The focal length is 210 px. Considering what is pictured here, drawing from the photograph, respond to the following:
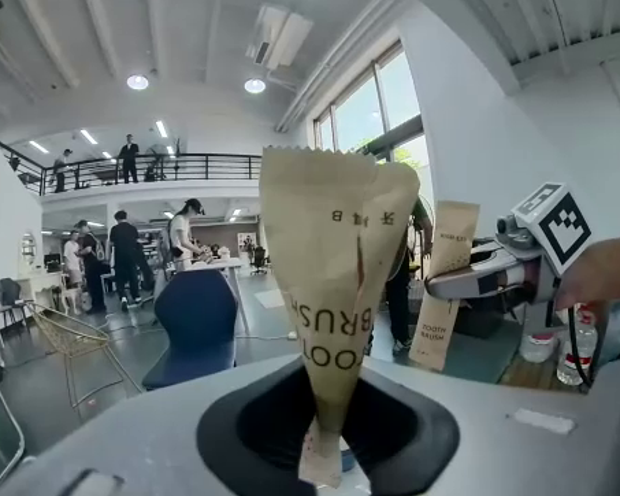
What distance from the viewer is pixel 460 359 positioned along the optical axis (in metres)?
1.216

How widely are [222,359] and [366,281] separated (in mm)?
1034

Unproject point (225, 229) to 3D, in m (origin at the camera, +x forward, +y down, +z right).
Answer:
(7.769, -0.734, -3.329)

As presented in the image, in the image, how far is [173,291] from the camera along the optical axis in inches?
38.82

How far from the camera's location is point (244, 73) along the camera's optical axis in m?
4.532

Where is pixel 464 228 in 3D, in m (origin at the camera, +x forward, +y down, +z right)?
(0.197, -0.023, 0.173)

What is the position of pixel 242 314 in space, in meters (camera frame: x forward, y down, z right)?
(2.155, 0.730, -0.742)

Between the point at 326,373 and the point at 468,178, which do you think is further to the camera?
the point at 468,178

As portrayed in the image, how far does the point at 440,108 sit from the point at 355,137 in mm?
2331

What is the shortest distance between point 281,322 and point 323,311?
2469 millimetres

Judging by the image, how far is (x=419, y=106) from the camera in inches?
93.63

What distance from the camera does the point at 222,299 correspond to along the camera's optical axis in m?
1.047

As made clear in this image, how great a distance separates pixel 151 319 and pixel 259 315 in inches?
65.43

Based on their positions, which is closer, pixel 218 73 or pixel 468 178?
pixel 468 178

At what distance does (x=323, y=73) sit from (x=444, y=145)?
11.104 ft

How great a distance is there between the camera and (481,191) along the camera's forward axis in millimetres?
1879

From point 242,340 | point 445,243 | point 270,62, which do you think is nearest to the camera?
point 445,243

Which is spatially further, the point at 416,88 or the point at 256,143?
the point at 256,143

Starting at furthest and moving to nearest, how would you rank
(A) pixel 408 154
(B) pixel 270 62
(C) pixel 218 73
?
(C) pixel 218 73, (B) pixel 270 62, (A) pixel 408 154

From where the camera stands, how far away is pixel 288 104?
19.283 feet

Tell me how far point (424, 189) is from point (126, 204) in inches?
279.74

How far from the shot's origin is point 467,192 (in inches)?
79.85

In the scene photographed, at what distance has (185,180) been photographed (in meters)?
5.025
